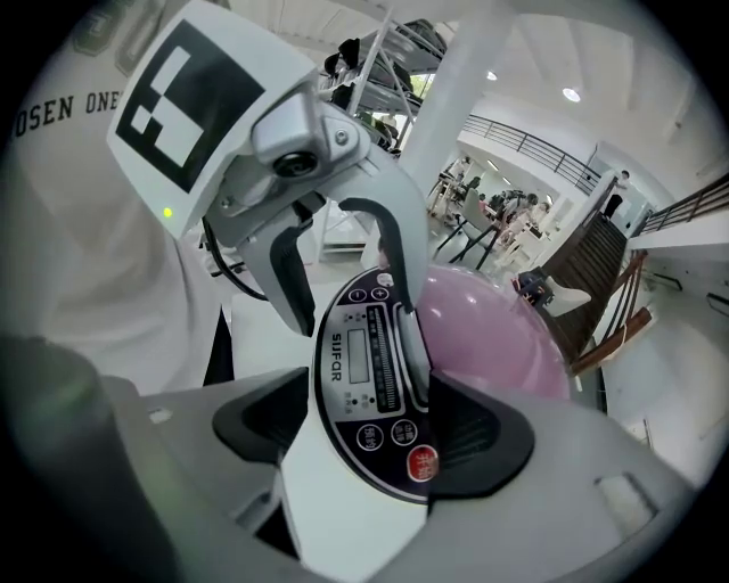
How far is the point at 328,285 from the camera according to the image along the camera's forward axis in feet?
1.412

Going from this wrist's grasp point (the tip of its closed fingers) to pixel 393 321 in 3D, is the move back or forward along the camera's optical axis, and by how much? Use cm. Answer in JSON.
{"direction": "forward", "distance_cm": 2.8}

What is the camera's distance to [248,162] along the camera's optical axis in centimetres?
7.2

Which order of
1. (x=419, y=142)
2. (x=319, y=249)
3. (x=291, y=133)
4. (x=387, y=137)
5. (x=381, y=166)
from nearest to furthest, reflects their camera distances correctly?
(x=291, y=133) < (x=381, y=166) < (x=419, y=142) < (x=387, y=137) < (x=319, y=249)

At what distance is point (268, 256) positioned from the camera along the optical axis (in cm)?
11.3

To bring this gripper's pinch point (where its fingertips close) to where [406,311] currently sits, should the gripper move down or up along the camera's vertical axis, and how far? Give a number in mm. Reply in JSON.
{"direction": "up", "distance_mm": 34}

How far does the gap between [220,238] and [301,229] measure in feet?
0.210

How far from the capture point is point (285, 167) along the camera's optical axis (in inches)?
2.88

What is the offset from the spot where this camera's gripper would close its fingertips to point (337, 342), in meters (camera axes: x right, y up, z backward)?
(-0.016, 0.012, -0.016)

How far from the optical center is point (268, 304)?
33.4 cm

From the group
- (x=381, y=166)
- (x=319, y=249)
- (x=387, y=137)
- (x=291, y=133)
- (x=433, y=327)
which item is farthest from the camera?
(x=319, y=249)

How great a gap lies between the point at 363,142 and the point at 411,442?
0.589ft

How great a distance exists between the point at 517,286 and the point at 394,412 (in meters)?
1.240

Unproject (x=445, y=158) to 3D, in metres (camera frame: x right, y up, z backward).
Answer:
(0.551, 0.917, -1.005)

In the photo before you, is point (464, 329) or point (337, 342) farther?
point (337, 342)

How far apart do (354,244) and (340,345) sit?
5.765ft

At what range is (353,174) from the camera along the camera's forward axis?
0.096m

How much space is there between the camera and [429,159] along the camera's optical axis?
98.0 cm

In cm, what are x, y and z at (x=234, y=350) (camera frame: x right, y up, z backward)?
(-24.0, -11.4, -24.9)

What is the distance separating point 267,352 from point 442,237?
2.637 metres

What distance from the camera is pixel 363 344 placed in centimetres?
12.1

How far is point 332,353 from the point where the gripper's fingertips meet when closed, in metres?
0.022

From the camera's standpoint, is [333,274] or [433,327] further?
[333,274]

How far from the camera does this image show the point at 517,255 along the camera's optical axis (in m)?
2.331

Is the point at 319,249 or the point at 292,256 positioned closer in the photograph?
the point at 292,256

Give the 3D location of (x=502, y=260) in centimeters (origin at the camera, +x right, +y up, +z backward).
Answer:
(220.0, 43.1, -239.1)

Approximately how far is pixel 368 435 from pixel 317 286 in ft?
1.213
